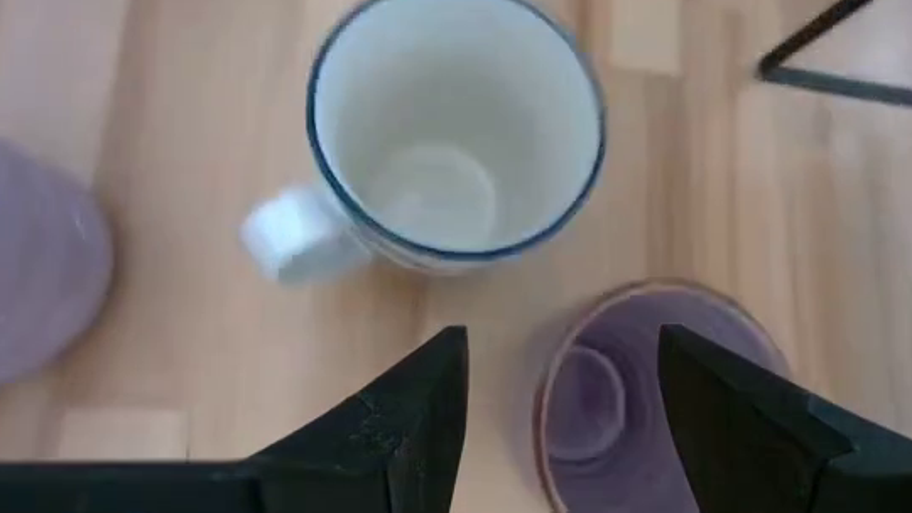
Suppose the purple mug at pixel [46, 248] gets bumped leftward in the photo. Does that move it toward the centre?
no
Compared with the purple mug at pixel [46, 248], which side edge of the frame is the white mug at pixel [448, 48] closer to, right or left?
right
